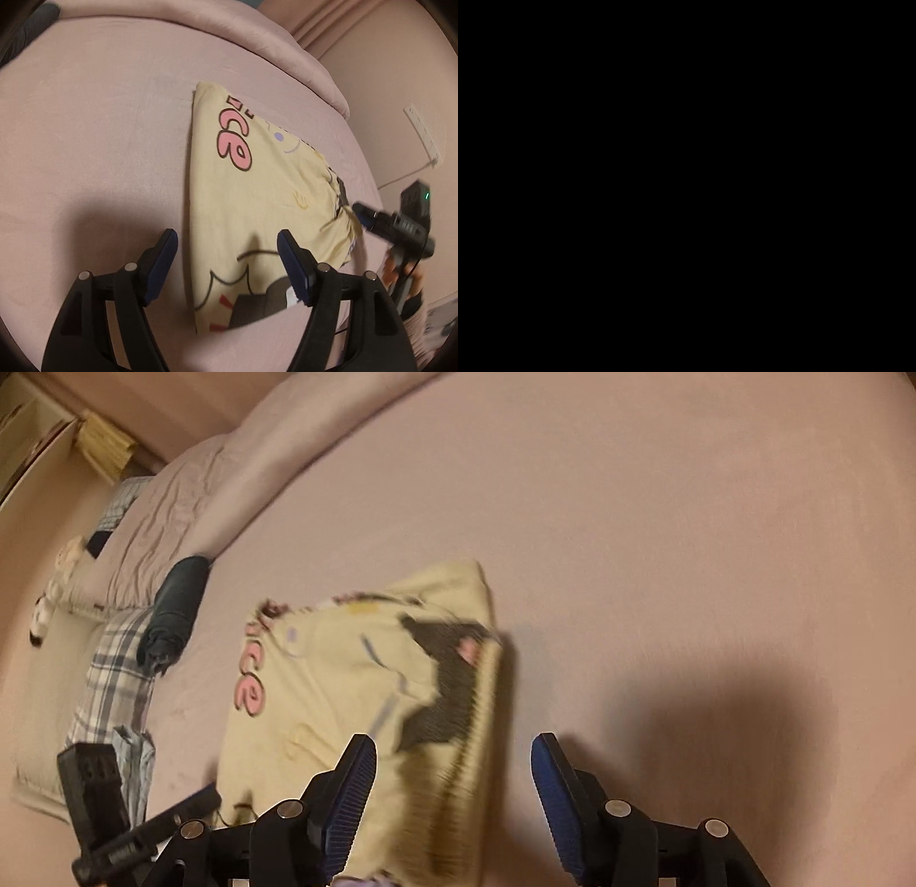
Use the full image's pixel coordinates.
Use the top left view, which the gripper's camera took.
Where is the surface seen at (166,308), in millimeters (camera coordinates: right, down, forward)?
(-49, 94, 107)

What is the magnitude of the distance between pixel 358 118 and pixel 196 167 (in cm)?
134.4

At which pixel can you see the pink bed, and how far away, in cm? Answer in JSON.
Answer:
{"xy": [99, 128], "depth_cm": 13.3}

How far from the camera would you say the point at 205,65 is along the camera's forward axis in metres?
0.268

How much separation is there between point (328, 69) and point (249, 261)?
169.4cm

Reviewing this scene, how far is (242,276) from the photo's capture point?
117 mm

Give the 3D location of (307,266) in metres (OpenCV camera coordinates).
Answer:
(0.039, 0.039, 0.076)

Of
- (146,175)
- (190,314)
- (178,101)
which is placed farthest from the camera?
(178,101)

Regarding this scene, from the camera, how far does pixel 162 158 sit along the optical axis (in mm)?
160

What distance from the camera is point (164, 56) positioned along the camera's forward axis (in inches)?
8.79

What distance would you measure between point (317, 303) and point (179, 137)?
183 mm

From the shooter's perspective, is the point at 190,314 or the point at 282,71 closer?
the point at 190,314

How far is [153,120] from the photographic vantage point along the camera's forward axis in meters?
0.168

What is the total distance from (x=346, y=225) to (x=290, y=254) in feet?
0.665

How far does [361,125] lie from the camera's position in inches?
36.79

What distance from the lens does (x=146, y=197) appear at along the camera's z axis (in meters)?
0.138

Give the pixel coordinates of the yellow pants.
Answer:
[251,201]

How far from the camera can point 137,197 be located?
0.134 metres

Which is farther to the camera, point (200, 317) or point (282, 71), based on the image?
point (282, 71)
